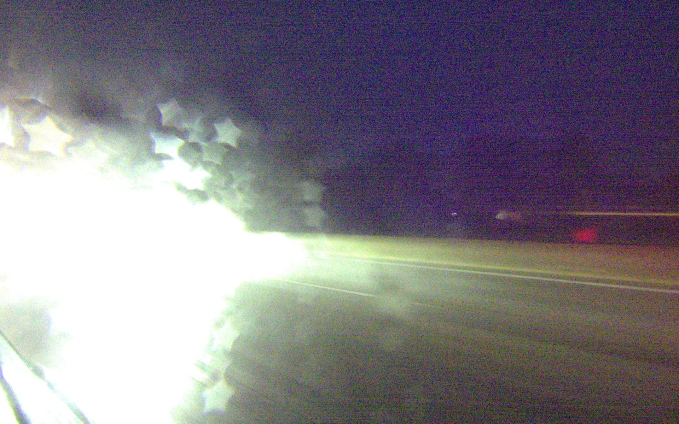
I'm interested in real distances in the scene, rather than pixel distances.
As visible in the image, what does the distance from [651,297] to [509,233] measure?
4.18 m

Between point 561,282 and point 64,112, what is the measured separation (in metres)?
8.94

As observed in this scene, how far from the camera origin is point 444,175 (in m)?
45.4

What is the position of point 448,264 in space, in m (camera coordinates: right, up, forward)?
(3.54, -1.63, 10.95)

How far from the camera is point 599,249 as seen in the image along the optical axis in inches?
340

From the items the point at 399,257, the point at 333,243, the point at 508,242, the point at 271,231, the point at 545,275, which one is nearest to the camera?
the point at 545,275

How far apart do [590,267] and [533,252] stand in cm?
131

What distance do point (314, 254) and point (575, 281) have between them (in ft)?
30.4

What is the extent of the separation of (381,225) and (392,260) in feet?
6.46

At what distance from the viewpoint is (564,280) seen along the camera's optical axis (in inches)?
315

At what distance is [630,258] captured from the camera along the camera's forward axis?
823cm

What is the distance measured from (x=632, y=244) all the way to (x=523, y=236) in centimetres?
232

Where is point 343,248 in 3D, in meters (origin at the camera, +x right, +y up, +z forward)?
(0.37, -1.44, 13.87)

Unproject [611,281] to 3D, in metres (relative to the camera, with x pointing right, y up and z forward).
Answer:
(6.39, -1.57, 8.12)

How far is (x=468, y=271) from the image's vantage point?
947cm

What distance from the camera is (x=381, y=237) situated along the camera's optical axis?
12925 millimetres

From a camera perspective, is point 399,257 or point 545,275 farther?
point 399,257

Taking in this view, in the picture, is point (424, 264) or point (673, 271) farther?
point (424, 264)

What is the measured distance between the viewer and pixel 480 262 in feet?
33.7

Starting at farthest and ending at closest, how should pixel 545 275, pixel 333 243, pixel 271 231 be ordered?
pixel 271 231, pixel 333 243, pixel 545 275

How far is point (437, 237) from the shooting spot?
11.5 m

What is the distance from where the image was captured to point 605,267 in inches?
333

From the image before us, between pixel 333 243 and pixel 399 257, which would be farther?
pixel 333 243
